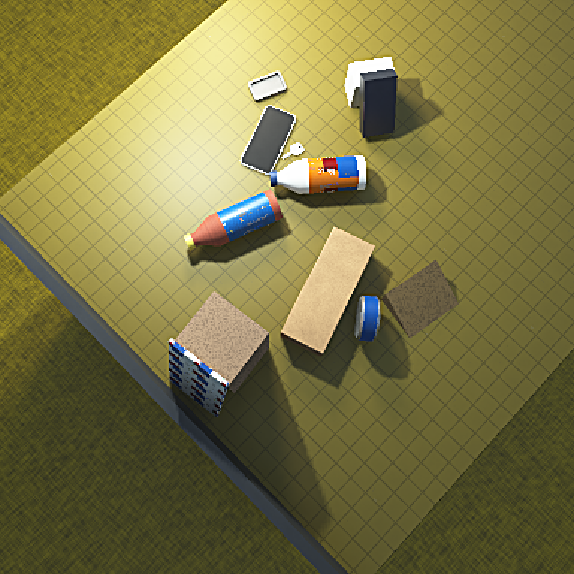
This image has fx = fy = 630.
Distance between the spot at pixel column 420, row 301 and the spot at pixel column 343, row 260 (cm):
17.1
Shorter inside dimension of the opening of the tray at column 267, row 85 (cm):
3.6
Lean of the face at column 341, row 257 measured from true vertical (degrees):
90
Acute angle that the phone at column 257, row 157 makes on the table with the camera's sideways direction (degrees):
67
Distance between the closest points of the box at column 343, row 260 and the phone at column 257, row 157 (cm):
17.8
